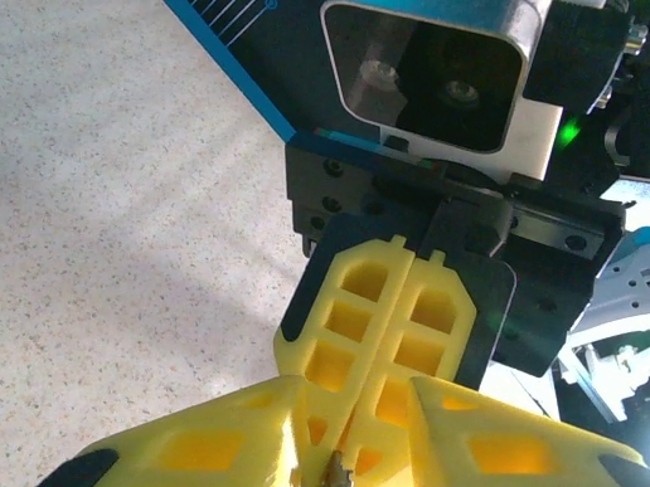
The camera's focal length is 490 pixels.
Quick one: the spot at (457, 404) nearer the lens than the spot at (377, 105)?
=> Yes.
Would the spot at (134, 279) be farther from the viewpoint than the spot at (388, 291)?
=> Yes.
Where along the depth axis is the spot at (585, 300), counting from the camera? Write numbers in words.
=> Six inches.
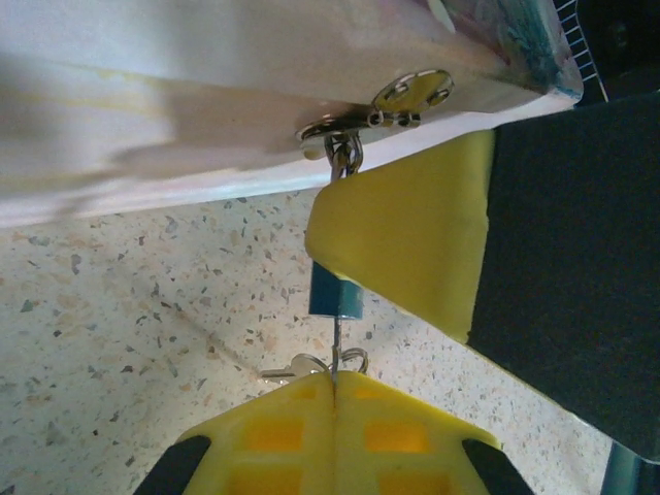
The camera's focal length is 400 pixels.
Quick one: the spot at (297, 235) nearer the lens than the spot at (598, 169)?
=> No.
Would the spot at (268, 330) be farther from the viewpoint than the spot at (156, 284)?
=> Yes.
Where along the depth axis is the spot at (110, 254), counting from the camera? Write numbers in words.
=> Four inches.
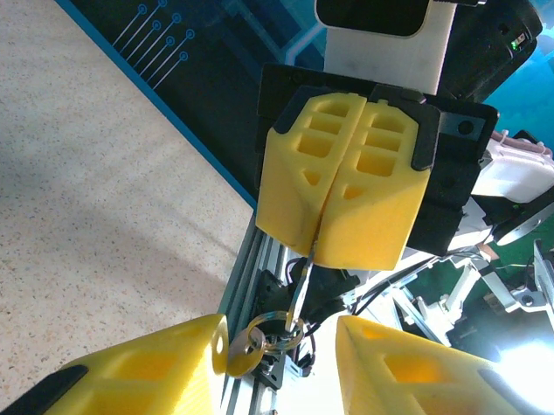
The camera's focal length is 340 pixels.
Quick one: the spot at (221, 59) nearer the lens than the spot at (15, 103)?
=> No.
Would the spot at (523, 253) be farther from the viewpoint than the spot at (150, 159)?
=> Yes.
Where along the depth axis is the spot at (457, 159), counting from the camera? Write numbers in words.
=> Six inches.
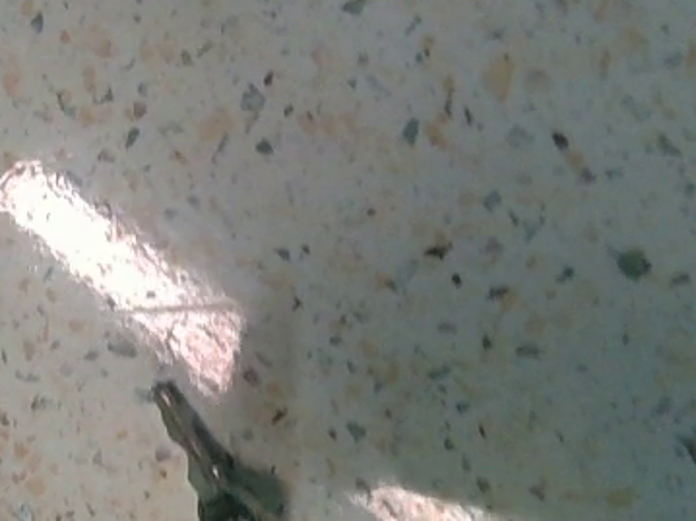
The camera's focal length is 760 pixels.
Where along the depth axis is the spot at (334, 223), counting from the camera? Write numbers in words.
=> Four inches.
